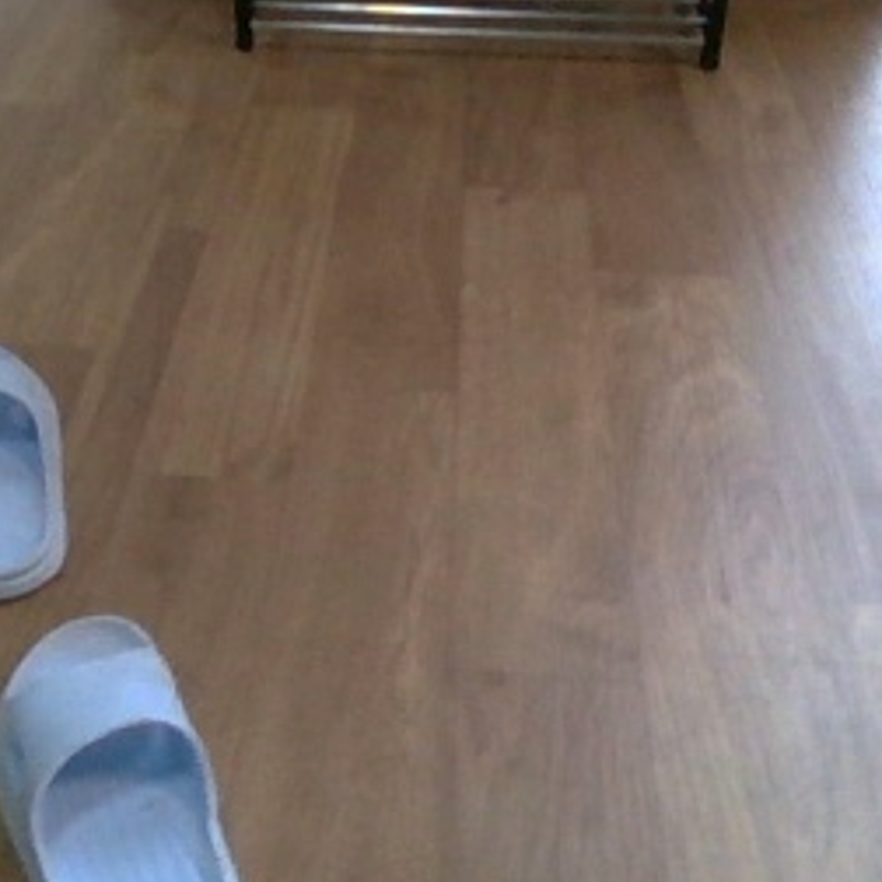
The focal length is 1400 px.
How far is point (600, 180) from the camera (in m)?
1.236
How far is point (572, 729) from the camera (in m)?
0.714
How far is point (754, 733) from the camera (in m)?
0.710
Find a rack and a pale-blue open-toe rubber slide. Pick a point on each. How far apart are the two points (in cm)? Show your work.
Rack: pixel (670, 8), depth ≈ 152.2 cm
Pale-blue open-toe rubber slide: pixel (103, 782), depth ≈ 66.1 cm
Offset in the image plane ≈ 75.4 cm
Depth offset = 152.2 − 66.1 = 86.1 cm
Total distance = √(offset in the image plane² + depth offset²) = √(75.4² + 86.1²) = 114.4 cm
